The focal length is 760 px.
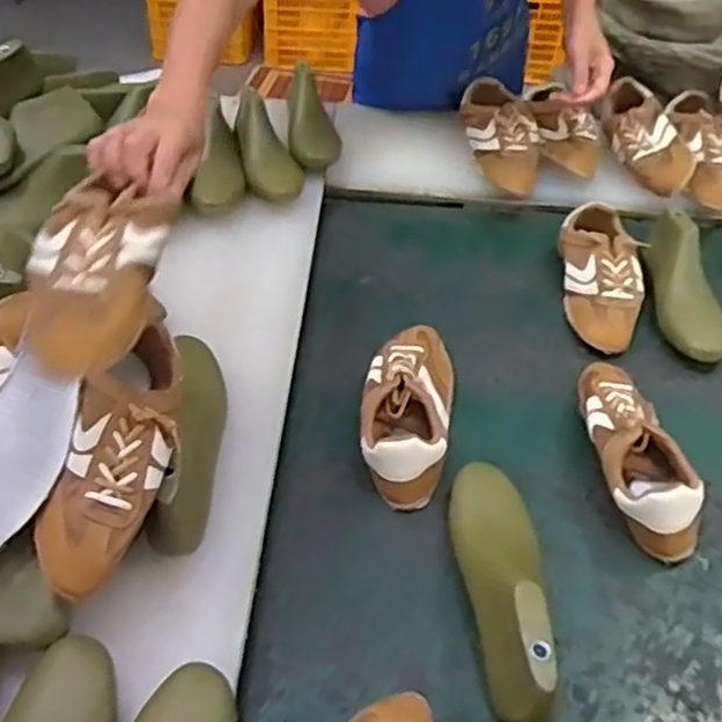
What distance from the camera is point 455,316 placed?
1.046m

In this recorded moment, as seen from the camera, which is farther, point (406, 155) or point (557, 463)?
point (406, 155)

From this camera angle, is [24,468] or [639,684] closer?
[24,468]

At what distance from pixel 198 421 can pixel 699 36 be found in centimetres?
106.6

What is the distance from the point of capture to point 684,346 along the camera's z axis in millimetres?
1009

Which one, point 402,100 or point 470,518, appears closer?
point 470,518

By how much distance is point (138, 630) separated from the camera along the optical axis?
2.140ft

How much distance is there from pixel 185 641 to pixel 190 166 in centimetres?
43.2

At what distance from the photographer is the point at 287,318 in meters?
0.967

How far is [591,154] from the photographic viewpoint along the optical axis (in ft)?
3.911

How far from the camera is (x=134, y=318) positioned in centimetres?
54.8

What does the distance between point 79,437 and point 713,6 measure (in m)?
1.203

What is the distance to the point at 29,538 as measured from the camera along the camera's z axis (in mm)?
628

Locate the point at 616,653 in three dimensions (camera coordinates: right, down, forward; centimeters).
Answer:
(23.2, 26.7, 72.8)

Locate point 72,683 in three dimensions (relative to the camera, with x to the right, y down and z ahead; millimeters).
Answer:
(-228, 253, 596)

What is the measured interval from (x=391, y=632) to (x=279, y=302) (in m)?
0.434

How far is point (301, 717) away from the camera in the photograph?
2.198ft

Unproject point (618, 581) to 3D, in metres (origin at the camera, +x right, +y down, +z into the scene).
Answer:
(0.253, 0.217, 0.782)

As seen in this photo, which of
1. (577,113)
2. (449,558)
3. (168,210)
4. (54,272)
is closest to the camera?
(54,272)

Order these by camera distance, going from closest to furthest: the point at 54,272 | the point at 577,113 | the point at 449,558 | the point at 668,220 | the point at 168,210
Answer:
the point at 54,272, the point at 168,210, the point at 449,558, the point at 668,220, the point at 577,113

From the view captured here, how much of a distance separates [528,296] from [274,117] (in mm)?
473

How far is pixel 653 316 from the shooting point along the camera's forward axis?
1056 mm

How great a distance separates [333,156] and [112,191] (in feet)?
2.100
